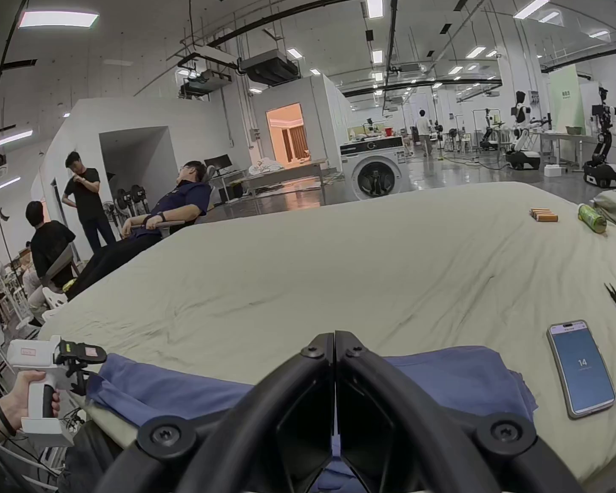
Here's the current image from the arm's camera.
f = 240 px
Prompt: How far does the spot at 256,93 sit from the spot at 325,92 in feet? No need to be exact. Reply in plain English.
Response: 7ft or so.

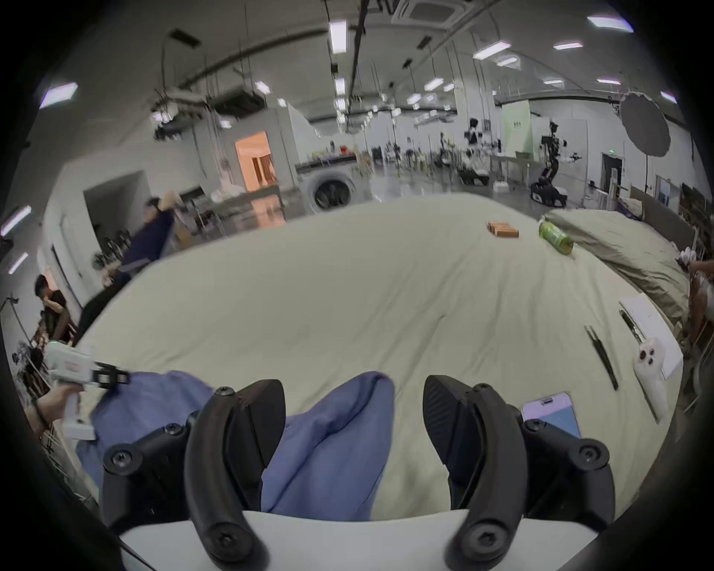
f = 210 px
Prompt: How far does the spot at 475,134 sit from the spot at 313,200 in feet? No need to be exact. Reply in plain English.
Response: 13ft or so.

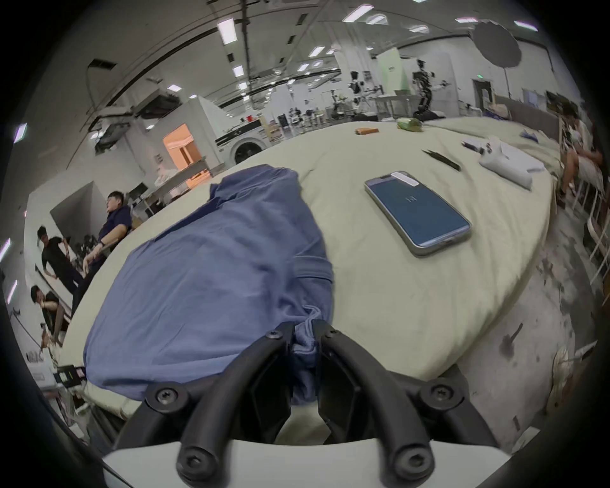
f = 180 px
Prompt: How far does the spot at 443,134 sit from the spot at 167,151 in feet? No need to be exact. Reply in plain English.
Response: 26ft or so.

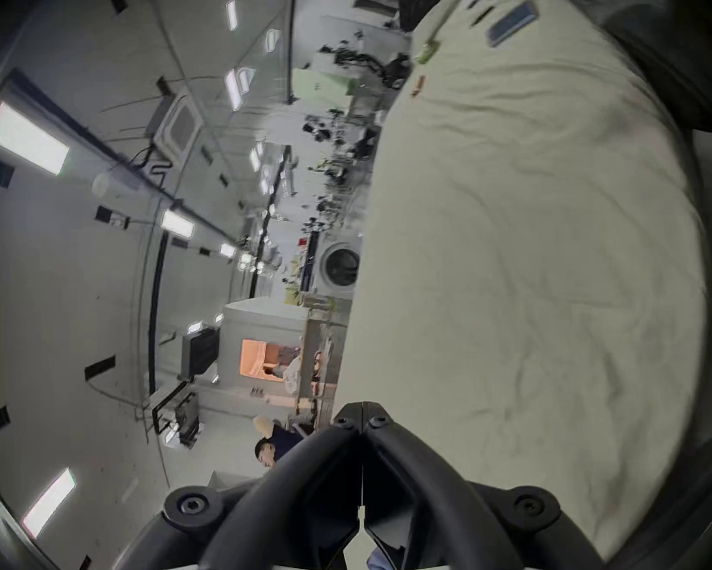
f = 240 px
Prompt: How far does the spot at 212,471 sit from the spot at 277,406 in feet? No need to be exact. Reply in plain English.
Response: 9ft or so.

